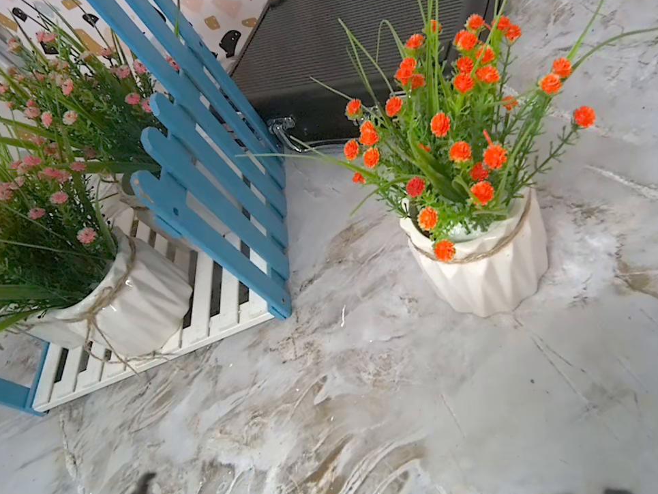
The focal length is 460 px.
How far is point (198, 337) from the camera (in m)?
0.409
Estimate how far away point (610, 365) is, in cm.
28.0
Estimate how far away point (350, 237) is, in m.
0.417
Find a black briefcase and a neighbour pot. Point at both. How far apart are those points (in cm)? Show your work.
Black briefcase: pixel (296, 48), depth ≈ 50.0 cm
Neighbour pot: pixel (496, 267), depth ≈ 28.2 cm
Offset in the image plane ≈ 27.1 cm
Depth offset = 50.0 − 28.2 = 21.8 cm
Straight-line distance = √(offset in the image plane² + depth offset²) = √(27.1² + 21.8²) = 34.8 cm
